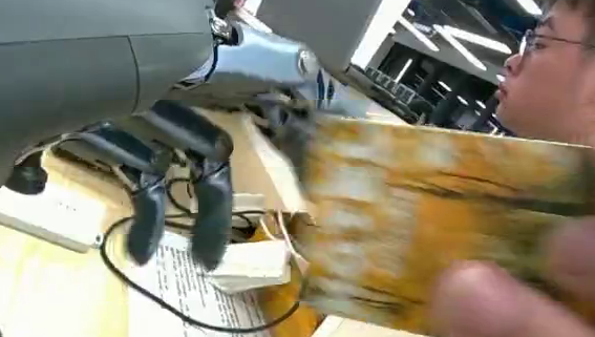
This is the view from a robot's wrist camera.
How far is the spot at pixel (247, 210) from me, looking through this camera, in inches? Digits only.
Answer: 22.6
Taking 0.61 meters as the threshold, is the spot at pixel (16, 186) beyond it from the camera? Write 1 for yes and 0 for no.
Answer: 0
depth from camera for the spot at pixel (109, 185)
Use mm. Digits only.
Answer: 509
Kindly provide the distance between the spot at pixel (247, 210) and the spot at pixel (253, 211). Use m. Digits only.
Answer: 0.008
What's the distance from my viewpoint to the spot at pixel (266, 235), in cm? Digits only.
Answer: 52.9
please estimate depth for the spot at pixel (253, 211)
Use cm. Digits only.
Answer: 57.5
